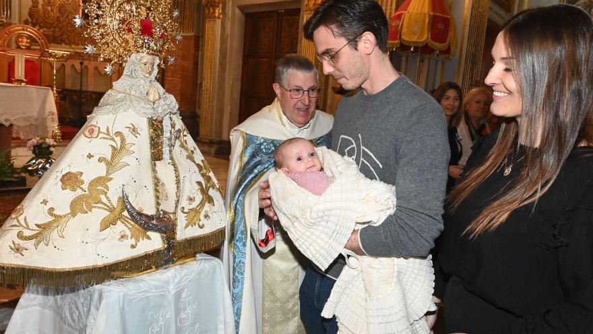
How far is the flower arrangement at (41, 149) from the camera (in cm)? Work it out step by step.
Endpoints: (26, 145), (56, 145)
Actual size ~ 29.0 cm
Size in pixels = 56 - 26 = 30 px
Focal length ~ 440 px
Depth = focal length * actual size / size in pixels = 440 * 29.0 / 30 = 425.3 cm
